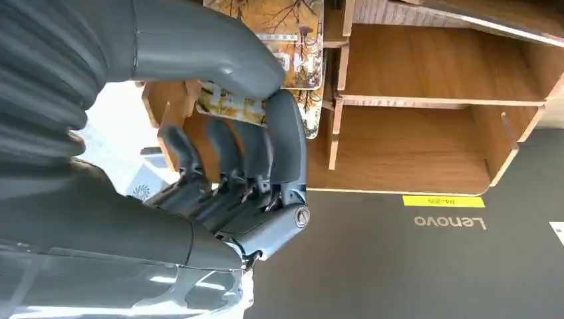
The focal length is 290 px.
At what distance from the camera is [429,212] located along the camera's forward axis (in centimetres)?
28.4

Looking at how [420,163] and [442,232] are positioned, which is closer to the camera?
[420,163]

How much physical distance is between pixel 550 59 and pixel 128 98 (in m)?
0.378

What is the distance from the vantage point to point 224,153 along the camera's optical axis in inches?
6.61

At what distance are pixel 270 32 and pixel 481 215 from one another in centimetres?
27.2

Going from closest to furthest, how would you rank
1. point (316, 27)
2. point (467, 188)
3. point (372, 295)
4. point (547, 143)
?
point (316, 27)
point (467, 188)
point (372, 295)
point (547, 143)

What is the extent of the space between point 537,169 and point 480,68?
234mm

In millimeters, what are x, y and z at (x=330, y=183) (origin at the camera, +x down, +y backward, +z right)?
(13, -177, 30)

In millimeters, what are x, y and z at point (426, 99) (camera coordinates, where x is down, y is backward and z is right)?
(-32, -147, 74)

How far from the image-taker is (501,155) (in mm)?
165

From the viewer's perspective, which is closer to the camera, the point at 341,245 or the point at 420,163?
the point at 420,163

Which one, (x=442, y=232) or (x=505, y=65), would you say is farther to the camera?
(x=442, y=232)

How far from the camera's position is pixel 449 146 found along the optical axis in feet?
0.612

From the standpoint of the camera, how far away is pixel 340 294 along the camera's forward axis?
0.239 metres

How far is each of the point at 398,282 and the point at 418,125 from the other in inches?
5.29

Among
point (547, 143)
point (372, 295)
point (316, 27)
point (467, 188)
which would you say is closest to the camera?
point (316, 27)

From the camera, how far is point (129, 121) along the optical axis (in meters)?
0.394

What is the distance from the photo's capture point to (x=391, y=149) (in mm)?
187

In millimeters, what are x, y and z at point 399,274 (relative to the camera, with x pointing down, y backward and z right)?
(96, -245, 100)

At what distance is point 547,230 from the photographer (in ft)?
0.850

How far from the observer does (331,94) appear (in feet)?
0.520

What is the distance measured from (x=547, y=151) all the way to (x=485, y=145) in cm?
22.5
